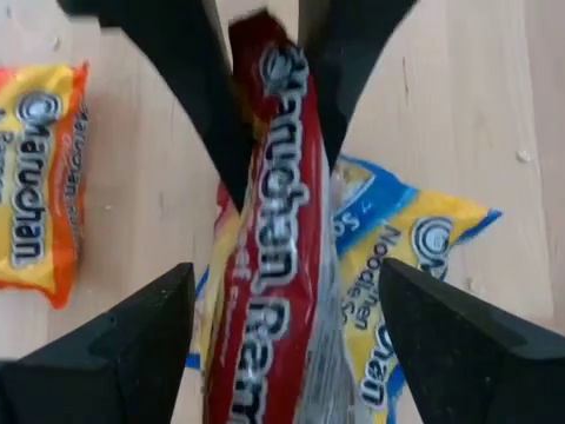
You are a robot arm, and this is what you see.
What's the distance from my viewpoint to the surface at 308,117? 9.4cm
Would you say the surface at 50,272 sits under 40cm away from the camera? Yep
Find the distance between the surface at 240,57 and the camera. 9.7cm
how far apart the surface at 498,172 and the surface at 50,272 25.0cm
